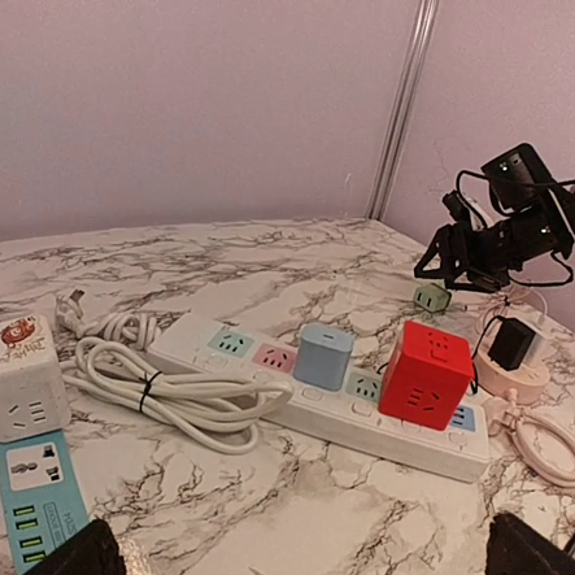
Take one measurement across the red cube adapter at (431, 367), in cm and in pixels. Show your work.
True size: about 7.8 cm
Edge pixels: (413, 422), (443, 332)
Apparent size = sqrt((443 - 413)^2 + (422 - 332)^2) = 95 px
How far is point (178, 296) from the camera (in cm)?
50.6
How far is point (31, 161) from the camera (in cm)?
53.7
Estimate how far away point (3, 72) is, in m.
0.45
